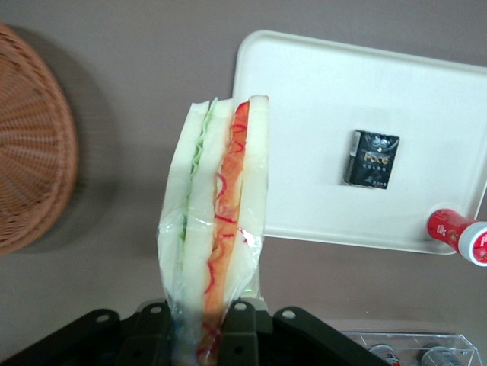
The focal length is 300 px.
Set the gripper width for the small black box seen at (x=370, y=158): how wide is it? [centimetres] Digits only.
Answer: 5.6
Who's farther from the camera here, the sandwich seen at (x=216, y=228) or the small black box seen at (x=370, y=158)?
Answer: small black box
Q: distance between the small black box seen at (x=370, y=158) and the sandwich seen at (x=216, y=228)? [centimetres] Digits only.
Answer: 31.5
